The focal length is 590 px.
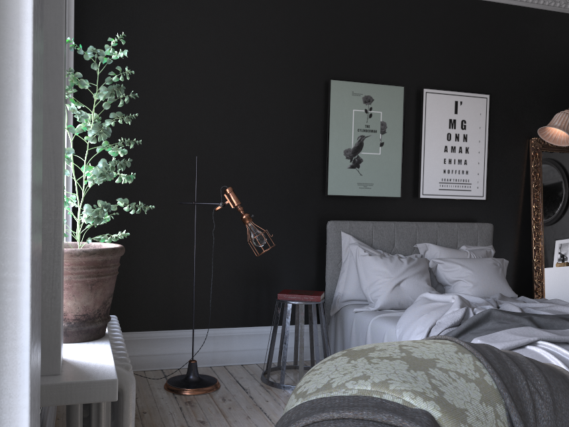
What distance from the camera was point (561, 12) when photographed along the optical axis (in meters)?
6.30

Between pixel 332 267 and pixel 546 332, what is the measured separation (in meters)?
2.19

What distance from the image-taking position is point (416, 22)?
18.8ft

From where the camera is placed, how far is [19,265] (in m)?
0.63

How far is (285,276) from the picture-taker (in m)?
5.34

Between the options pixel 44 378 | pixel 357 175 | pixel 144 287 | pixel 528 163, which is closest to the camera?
pixel 44 378

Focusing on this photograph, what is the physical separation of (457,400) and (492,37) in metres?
5.71

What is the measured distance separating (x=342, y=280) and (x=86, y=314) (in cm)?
337

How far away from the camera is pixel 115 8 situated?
4814 millimetres

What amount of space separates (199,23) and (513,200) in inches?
142

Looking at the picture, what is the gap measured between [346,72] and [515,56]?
6.28 ft

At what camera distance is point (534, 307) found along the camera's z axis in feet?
14.5

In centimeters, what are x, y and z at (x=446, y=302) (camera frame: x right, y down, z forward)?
(116, 64, 423)

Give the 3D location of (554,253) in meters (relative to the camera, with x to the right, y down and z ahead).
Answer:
(2.80, 0.42, 6.18)

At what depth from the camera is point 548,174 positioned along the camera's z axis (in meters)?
6.22

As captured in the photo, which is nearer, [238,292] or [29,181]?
[29,181]

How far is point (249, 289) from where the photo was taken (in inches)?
206

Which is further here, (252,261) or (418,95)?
(418,95)

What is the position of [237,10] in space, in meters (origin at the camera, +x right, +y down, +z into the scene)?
(-0.41, -1.76, 5.15)

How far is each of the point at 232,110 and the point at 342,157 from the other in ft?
3.63

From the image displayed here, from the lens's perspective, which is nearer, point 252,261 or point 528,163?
point 252,261

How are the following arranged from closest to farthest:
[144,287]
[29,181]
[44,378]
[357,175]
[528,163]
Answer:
1. [29,181]
2. [44,378]
3. [144,287]
4. [357,175]
5. [528,163]

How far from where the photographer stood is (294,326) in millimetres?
5377
